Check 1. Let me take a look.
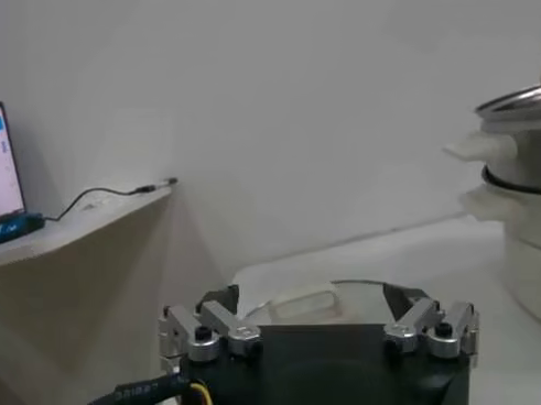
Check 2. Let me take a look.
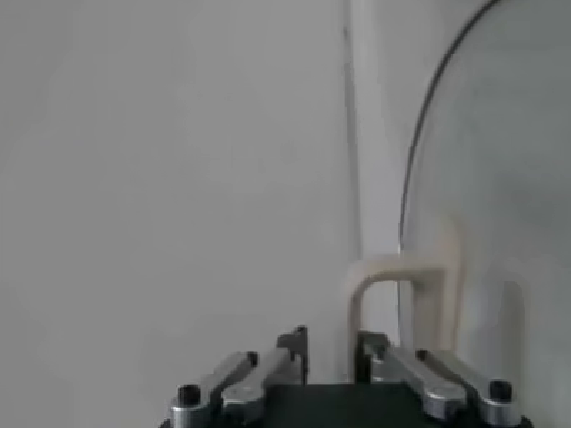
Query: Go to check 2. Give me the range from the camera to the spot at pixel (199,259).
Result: about 49.7 cm
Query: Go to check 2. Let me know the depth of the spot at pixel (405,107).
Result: about 31.5 cm
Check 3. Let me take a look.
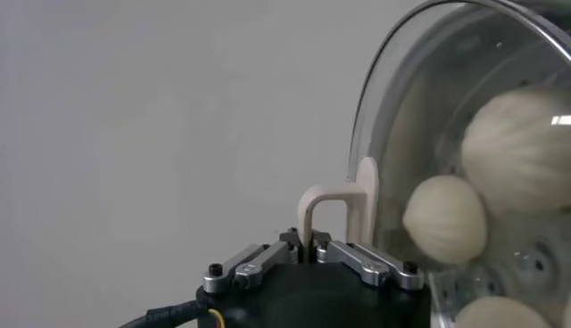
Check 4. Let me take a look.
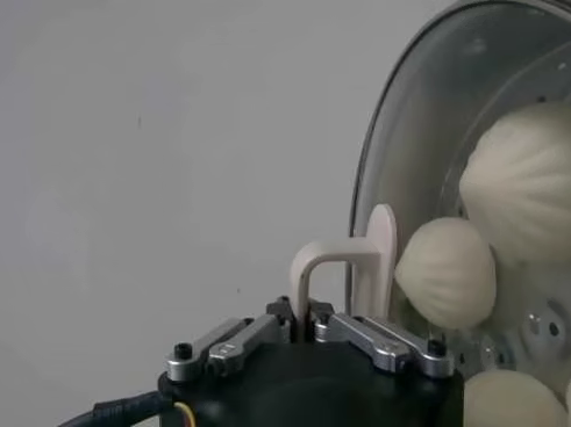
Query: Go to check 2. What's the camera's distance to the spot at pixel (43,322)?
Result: about 49.9 cm
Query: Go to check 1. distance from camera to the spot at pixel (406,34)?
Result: about 61.3 cm
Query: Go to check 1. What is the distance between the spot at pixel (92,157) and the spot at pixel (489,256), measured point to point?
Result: about 75.9 cm
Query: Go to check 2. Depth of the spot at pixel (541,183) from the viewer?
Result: about 17.1 cm
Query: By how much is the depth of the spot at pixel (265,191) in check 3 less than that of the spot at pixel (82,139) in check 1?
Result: 26.2 cm
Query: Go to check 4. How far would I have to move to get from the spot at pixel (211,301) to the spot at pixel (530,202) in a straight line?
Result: about 42.8 cm
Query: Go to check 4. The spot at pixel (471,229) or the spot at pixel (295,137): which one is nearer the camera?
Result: the spot at pixel (471,229)
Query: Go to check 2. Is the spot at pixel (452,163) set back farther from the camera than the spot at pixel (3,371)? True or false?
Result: false
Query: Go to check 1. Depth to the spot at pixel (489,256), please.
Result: about 49.8 cm
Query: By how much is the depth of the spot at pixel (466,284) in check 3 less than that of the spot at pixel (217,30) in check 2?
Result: 18.4 cm
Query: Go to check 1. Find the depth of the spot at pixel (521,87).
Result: about 60.0 cm
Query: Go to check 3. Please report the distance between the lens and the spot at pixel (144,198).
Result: about 50.4 cm
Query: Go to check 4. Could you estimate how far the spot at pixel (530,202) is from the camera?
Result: about 16.3 cm
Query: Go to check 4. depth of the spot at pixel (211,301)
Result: about 51.7 cm
